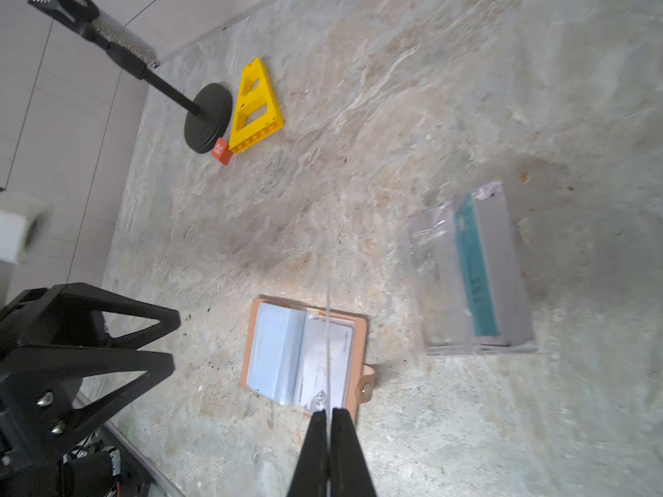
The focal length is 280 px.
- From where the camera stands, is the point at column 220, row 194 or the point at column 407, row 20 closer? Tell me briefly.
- The point at column 407, row 20 is closest.
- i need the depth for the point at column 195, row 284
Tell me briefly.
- Somewhere near 45.1 centimeters.
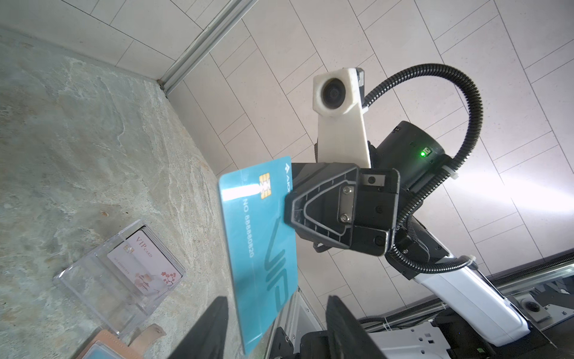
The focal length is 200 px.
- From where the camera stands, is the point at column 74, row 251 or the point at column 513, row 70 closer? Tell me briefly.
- The point at column 74, row 251 is closest.
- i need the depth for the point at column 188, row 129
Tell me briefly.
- Somewhere near 67.1 centimeters.
